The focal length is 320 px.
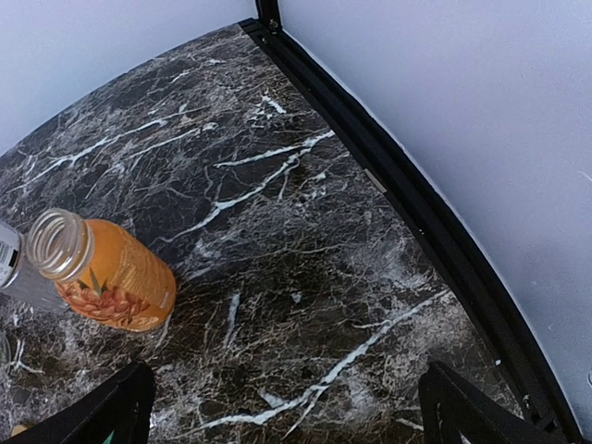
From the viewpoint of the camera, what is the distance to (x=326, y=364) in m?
0.202

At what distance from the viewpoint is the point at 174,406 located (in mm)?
197

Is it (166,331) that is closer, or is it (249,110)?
(166,331)

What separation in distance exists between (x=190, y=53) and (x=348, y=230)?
35.3 centimetres

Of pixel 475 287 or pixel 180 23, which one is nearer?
pixel 475 287

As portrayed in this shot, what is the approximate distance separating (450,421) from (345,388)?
0.129 m

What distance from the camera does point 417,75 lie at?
0.799 feet

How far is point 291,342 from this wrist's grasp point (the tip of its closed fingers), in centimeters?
12.2

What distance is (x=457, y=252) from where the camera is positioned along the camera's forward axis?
239 mm

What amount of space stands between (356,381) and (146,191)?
0.826ft

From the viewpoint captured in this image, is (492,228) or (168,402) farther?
(492,228)

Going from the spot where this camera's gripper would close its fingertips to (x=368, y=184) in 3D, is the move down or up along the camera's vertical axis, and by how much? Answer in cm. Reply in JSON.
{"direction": "up", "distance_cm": 8.5}

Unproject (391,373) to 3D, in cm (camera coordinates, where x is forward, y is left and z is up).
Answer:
(19.2, -7.1, -10.3)

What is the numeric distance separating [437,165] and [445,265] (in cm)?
9.8

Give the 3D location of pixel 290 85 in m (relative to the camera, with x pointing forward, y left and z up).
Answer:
(0.333, -0.004, 0.154)

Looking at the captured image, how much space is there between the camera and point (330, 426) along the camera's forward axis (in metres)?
0.181

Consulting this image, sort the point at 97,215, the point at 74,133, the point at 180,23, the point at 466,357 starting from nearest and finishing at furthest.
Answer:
the point at 466,357, the point at 97,215, the point at 74,133, the point at 180,23

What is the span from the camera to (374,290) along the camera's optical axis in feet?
0.725

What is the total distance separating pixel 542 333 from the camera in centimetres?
19.6

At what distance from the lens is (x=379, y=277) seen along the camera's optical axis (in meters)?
0.225

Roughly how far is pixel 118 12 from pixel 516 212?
55.1 centimetres

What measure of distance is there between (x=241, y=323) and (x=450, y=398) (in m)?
0.171

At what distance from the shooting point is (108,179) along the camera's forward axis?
30.7 centimetres

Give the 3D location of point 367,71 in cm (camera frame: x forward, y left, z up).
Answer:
(31.5, -8.8, 16.6)

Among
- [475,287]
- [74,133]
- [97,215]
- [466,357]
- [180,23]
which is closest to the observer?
[466,357]

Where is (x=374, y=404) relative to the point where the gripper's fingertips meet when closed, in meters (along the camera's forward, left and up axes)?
(0.090, -0.058, -0.070)

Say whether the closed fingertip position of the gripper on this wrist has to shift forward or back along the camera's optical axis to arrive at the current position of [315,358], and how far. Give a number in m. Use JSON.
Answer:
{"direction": "forward", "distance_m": 0.111}
